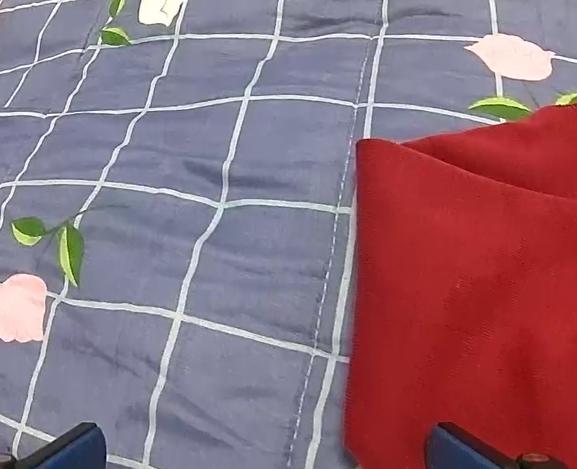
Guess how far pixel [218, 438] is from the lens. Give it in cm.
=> 18.3 cm.
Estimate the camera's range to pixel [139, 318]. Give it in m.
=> 0.218 m.
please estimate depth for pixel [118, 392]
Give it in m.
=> 0.201 m.
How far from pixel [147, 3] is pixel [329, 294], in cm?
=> 27.8 cm.
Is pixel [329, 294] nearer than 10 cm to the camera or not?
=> No.
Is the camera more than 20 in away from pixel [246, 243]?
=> No.
